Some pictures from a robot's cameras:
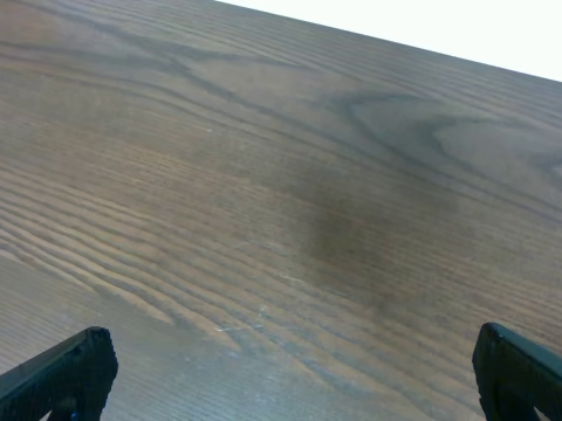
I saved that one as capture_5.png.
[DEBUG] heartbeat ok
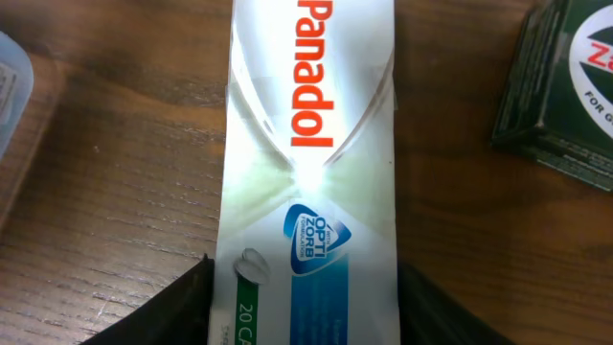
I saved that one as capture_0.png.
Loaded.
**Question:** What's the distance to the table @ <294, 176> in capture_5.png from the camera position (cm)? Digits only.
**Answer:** 36.0

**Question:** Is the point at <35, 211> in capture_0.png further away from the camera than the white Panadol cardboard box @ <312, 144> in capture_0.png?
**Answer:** yes

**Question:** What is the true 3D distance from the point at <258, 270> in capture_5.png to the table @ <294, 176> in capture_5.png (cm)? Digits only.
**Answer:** 9.6

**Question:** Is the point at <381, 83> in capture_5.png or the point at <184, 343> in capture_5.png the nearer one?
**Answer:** point at <184, 343> in capture_5.png

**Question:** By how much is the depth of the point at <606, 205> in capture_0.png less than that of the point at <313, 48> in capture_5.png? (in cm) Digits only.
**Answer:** 29.9

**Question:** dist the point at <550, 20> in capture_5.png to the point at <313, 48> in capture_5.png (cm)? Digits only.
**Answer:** 22.2

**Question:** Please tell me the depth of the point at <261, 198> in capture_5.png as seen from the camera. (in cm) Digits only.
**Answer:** 35.3

